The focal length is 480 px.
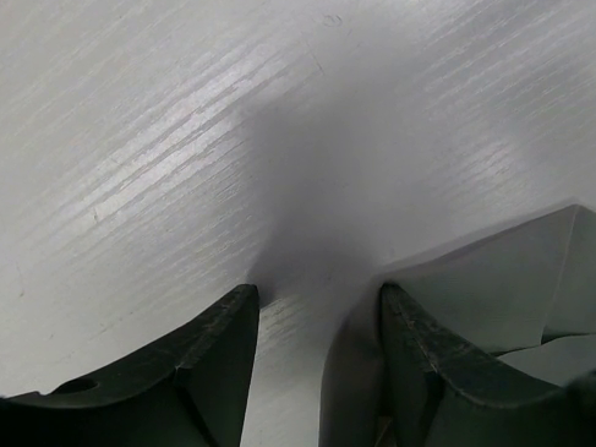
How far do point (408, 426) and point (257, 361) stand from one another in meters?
0.07

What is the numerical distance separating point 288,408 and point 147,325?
56 mm

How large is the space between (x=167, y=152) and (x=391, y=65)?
6.5cm

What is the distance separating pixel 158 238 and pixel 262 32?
66 mm

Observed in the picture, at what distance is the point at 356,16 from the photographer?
120 mm

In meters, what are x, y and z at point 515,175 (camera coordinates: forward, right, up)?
(0.130, 0.061, 0.013)

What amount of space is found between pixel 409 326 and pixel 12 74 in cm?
12.0

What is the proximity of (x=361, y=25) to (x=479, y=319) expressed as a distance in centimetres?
9.1

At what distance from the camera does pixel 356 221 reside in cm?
13.9

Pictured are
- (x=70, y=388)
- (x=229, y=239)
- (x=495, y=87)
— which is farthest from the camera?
(x=229, y=239)

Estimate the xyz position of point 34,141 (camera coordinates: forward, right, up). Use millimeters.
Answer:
(138, -72, 22)

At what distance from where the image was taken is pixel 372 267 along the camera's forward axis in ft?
0.47

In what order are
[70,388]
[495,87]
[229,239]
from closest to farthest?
[70,388] → [495,87] → [229,239]

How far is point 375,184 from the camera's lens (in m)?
0.14

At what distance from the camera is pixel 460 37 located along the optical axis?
0.391 feet

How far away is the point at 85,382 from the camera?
77 millimetres

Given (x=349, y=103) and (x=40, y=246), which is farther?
(x=40, y=246)

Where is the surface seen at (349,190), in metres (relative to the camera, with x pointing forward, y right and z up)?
(0.136, 0.015, 0.009)

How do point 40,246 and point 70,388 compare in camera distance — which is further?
point 40,246

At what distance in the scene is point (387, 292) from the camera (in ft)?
0.44

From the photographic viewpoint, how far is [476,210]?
0.14m

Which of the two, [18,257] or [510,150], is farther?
[18,257]

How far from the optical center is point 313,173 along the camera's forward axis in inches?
5.30
